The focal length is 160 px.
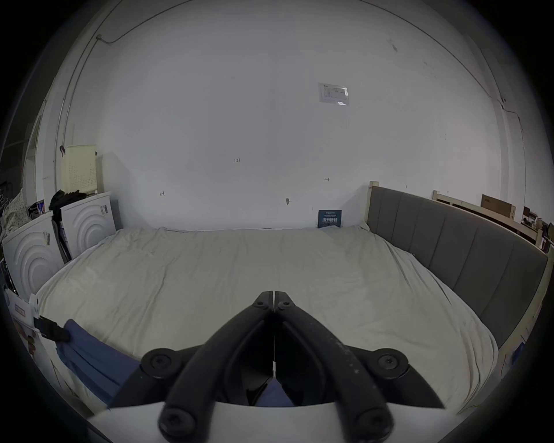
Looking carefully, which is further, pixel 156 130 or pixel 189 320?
pixel 156 130

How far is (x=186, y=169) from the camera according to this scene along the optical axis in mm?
1044

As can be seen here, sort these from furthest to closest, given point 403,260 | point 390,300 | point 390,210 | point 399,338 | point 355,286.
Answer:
point 390,210 → point 403,260 → point 355,286 → point 390,300 → point 399,338

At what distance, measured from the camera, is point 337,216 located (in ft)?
3.81

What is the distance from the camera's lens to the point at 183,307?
0.40 meters

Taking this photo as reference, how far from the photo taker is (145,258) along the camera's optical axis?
0.64 m

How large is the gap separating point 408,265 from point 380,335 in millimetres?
378

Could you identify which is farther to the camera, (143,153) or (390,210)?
(143,153)

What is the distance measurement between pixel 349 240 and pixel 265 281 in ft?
1.85

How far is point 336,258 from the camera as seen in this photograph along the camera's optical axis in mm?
685

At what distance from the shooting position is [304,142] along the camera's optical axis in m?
1.01

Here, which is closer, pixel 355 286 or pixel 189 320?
pixel 189 320

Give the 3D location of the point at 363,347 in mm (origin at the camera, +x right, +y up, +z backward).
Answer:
(209, -304, -284)

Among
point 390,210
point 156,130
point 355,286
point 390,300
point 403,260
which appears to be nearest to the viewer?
point 390,300

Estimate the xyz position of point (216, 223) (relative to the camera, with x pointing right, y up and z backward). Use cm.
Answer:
(-44.8, -1.6, -116.2)

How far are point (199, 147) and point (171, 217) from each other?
583 mm

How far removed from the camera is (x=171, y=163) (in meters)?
1.03

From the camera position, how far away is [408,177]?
1069mm

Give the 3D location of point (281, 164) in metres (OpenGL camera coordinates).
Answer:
(0.030, 0.379, -1.055)

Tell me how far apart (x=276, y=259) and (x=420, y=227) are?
0.67 meters

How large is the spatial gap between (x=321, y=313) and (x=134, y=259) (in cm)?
87.3

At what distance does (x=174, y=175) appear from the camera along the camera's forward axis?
1053 mm

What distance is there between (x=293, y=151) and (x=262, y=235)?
1.922ft
